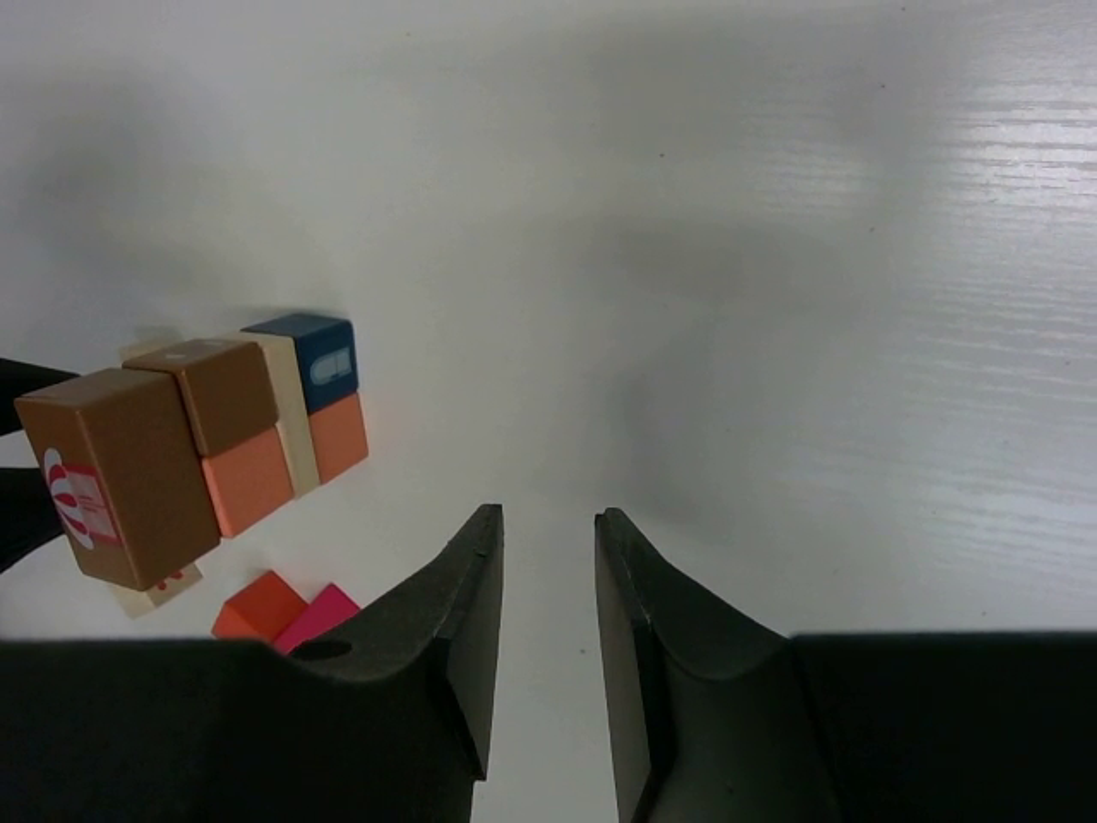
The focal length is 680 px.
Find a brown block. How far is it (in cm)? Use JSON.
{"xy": [108, 432], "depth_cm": 18.3}
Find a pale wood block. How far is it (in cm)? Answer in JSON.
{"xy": [280, 352], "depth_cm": 23.1}
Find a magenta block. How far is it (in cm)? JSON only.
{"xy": [326, 612], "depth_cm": 32.1}
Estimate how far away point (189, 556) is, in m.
0.21
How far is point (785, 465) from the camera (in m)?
0.21
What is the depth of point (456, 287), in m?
0.24
